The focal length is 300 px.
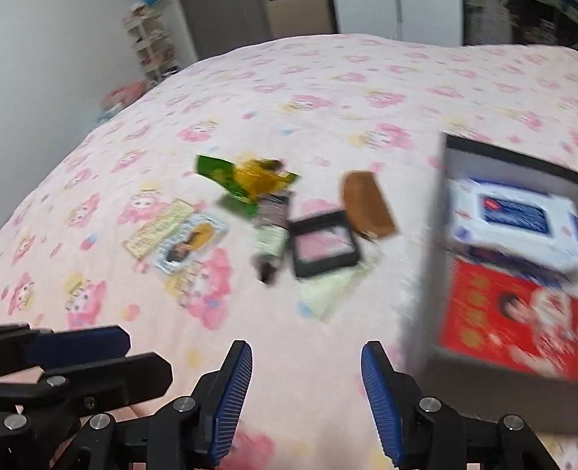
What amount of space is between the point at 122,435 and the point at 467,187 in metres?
0.321

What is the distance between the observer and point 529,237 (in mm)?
198

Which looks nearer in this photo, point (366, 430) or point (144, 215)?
point (366, 430)

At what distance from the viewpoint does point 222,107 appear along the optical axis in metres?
0.626

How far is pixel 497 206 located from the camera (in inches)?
9.05

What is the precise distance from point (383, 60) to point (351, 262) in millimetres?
756

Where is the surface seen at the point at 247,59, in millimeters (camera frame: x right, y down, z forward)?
(-165, -671, 979)

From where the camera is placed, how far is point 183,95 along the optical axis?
31.66 inches

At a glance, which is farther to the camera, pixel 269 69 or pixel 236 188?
pixel 269 69

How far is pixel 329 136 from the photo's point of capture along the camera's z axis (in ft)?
1.514

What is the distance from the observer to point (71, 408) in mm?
61

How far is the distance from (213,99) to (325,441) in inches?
29.11

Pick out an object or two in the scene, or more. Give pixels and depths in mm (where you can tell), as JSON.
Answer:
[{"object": "black box", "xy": [544, 404]}, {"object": "wooden comb", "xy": [366, 212], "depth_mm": 323}]

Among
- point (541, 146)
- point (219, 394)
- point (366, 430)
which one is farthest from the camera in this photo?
point (541, 146)

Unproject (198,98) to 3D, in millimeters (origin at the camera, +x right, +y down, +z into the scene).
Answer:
(-251, -383, 735)

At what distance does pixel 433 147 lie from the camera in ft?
1.310

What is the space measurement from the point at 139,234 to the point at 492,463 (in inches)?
16.98

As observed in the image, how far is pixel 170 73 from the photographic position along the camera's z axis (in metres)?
2.178
